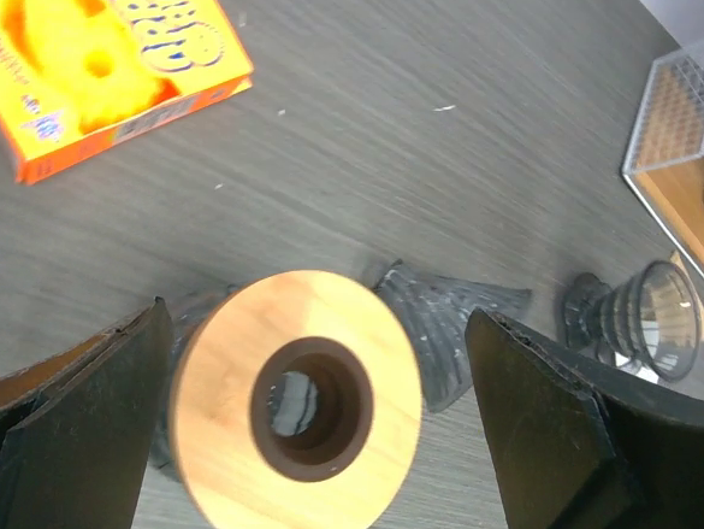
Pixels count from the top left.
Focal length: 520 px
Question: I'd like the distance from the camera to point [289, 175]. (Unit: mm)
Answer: Roughly 355 mm

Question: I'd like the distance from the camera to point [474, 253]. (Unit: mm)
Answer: Roughly 446 mm

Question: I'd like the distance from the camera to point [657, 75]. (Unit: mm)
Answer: Roughly 644 mm

